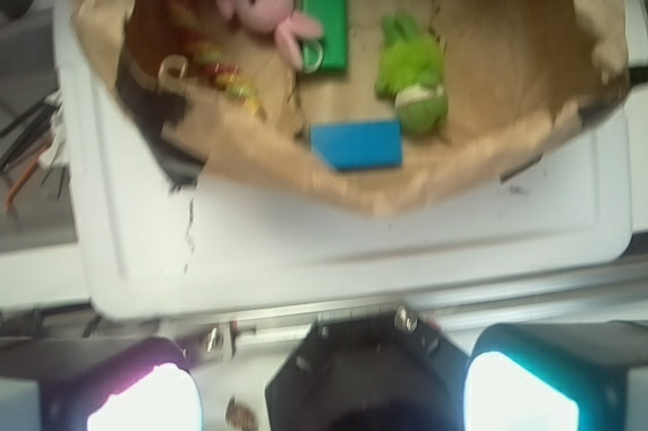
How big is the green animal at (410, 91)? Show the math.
Real size ≈ 8.2 cm
Edges: (402, 12), (416, 136)
Apparent size = √((416 - 402)² + (136 - 12)²) = 125 px
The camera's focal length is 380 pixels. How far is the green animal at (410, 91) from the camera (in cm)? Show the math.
Depth = focal length × real size / apparent size = 380 × 8.2 / 125 = 24.9 cm
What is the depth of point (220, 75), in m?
0.264
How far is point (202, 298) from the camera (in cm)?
26.6
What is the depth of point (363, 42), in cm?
27.6
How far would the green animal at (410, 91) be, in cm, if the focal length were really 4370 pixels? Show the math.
Depth = focal length × real size / apparent size = 4370 × 8.2 / 125 = 286.7 cm
